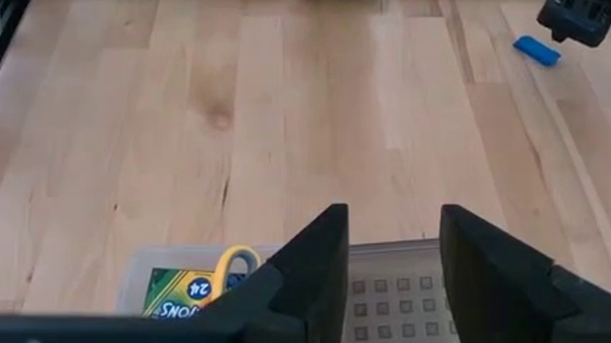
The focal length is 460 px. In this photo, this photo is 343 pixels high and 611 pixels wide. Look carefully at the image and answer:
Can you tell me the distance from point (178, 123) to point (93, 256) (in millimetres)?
139

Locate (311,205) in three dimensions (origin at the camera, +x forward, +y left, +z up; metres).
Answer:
(0.389, -0.006, -0.029)

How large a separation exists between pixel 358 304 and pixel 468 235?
0.26 meters

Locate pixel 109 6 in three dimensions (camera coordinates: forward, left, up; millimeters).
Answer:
(532, 223, 190)

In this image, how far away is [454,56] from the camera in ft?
1.60

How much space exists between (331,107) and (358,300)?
0.20 m

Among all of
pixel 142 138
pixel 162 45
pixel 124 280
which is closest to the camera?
pixel 124 280

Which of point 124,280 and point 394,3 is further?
point 394,3

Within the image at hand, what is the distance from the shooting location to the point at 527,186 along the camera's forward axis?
1.301 feet

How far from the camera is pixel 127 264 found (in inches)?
14.35

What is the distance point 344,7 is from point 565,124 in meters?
0.28

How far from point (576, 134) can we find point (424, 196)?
181 mm

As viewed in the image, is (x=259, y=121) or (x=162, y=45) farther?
(x=162, y=45)

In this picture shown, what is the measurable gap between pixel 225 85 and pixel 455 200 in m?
0.25

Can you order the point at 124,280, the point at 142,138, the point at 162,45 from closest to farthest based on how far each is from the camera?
the point at 124,280, the point at 142,138, the point at 162,45

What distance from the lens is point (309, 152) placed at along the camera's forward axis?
419 millimetres

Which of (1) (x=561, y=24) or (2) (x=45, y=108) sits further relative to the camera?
(2) (x=45, y=108)

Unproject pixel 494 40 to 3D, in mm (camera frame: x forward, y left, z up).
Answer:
(503, -221, 154)

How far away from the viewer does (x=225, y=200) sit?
1.291 feet

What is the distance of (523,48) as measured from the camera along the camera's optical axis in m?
0.49

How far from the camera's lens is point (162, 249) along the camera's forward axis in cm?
37.0

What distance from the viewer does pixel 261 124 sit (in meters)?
0.44

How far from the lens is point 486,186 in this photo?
15.63 inches
